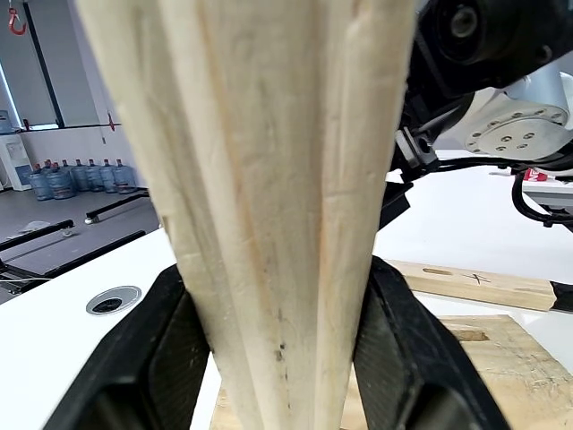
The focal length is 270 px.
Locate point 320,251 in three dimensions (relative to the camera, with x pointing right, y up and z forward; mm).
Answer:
(7, -4, 59)

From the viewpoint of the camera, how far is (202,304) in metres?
0.068

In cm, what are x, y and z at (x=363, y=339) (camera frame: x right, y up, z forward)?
(2.0, -2.7, 7.1)

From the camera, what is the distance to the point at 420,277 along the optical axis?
0.303 m

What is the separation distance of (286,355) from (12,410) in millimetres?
247

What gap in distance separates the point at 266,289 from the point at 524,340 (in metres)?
0.273

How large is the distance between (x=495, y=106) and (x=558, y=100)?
4.4cm

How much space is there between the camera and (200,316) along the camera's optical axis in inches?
2.78

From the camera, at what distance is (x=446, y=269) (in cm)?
31.1

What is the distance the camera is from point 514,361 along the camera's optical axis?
0.208 meters

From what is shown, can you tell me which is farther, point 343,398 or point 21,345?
point 21,345

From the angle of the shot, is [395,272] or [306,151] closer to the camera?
[306,151]

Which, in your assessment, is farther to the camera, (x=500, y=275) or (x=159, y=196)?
(x=500, y=275)

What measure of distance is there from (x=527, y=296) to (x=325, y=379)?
0.988ft

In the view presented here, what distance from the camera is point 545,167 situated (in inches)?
8.82

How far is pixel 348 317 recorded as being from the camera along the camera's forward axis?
0.067 metres

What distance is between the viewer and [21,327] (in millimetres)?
265

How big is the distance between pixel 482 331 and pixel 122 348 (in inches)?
11.08

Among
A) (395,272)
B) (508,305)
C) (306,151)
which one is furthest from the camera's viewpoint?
(508,305)

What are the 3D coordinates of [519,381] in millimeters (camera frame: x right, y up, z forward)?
(167, -105, 193)

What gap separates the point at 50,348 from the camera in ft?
0.794

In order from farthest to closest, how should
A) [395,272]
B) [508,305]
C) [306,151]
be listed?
[508,305]
[395,272]
[306,151]
